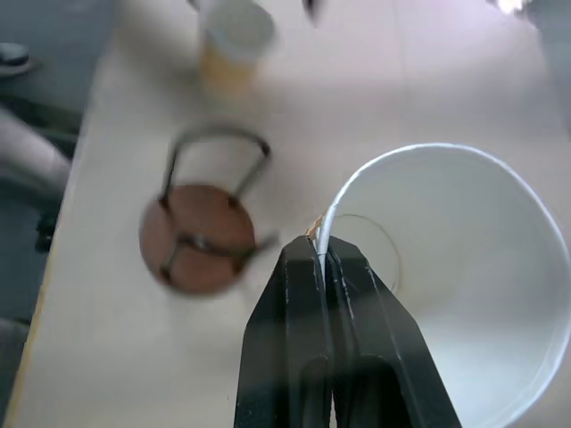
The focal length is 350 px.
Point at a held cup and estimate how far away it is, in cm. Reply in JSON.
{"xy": [445, 284], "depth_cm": 13.5}
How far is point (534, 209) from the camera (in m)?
0.095
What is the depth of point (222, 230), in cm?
32.8
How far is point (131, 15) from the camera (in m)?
0.378
